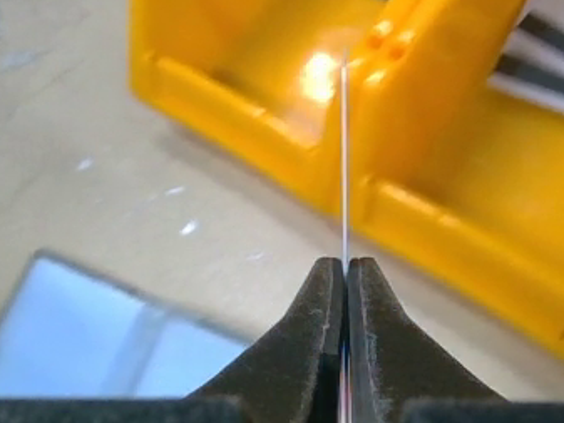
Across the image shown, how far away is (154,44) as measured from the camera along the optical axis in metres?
0.333

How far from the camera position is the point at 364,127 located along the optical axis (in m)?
0.267

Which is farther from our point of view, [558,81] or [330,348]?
[558,81]

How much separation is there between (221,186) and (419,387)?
10.90 inches

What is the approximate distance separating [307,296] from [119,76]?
30.1 centimetres

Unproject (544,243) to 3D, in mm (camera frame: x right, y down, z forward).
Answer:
(111, 13, 297)

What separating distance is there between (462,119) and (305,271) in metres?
0.099

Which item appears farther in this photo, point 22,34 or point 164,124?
point 22,34

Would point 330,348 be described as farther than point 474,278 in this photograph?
No

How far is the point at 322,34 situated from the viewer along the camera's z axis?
1.195ft

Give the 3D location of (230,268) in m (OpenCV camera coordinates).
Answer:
(-0.023, 0.026, 0.337)

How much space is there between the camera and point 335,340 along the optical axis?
99 millimetres

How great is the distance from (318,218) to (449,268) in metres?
0.078

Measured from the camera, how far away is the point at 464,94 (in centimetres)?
32.2

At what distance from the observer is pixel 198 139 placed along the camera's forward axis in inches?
14.43

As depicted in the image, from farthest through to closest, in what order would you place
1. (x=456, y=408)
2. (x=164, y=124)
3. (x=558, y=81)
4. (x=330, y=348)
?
(x=164, y=124)
(x=558, y=81)
(x=330, y=348)
(x=456, y=408)

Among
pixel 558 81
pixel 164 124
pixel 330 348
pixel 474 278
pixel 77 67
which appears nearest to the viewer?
pixel 330 348

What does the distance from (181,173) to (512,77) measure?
16.4cm

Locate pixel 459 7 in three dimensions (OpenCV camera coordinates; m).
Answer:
(0.068, -0.078, 0.272)

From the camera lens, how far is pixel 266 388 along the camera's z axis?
0.269 feet

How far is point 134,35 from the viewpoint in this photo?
33.0cm

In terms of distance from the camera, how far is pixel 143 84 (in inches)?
13.44

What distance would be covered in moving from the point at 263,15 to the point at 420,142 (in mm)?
121
